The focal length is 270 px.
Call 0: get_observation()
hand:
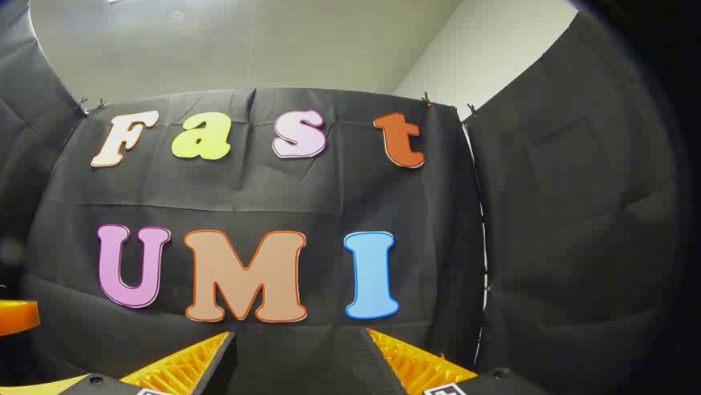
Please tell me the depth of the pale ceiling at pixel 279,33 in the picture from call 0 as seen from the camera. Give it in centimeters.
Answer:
About 164.2 centimeters.
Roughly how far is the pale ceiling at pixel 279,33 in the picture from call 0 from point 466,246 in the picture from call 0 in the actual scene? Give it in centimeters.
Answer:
About 200.4 centimeters.
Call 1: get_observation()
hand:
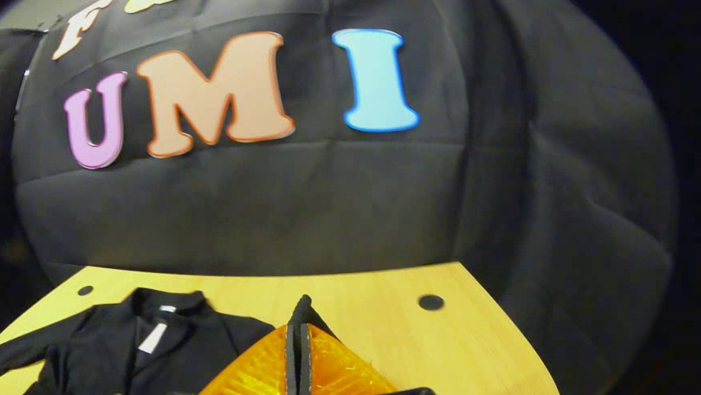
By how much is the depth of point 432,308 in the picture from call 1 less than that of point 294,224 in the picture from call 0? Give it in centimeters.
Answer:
30.0 centimeters.
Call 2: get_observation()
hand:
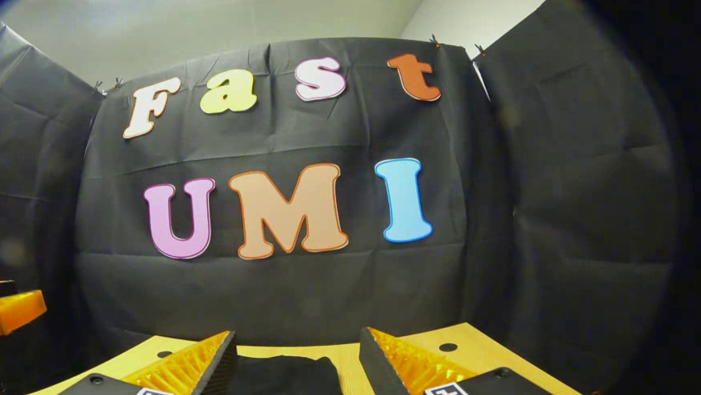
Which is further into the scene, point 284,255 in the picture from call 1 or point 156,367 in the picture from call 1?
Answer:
Point 284,255 in the picture from call 1.
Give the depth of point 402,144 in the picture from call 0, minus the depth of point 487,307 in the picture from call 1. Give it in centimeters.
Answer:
61.0 centimeters.
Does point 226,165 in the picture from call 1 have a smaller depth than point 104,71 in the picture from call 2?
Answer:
Yep.
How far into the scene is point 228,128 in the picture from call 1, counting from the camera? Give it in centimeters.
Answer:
About 52.3 centimeters.
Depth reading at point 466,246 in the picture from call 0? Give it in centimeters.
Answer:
About 89.3 centimeters.
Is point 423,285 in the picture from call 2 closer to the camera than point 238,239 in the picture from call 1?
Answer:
Nope.
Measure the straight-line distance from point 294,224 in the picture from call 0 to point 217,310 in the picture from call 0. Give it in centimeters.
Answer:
About 35.5 centimeters.
